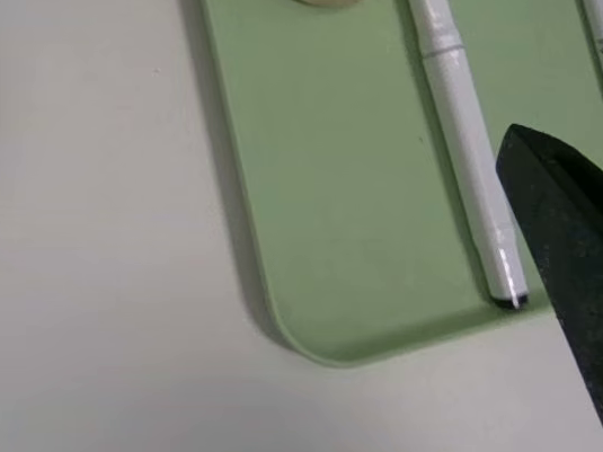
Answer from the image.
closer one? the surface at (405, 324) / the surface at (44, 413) The surface at (44, 413), it seems.
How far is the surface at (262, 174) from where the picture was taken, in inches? Depth: 12.4 inches.
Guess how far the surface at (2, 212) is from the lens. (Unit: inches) 11.0 inches from the camera.
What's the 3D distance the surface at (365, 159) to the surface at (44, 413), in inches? 6.9 inches
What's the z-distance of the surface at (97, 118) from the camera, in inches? Around 11.4 inches.
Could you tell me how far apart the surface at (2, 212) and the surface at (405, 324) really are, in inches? 7.1 inches or so.
